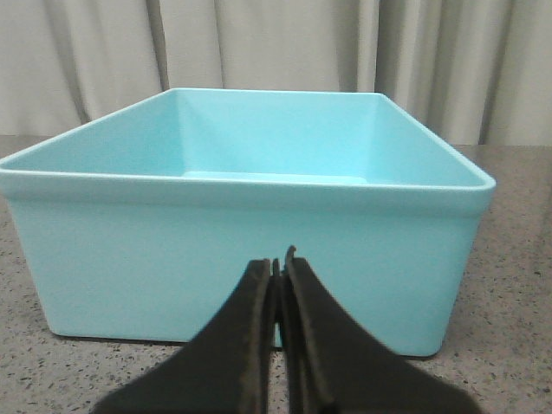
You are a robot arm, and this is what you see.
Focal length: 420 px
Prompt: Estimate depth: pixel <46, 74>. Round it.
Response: 65 cm

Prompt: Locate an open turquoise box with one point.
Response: <250, 250>

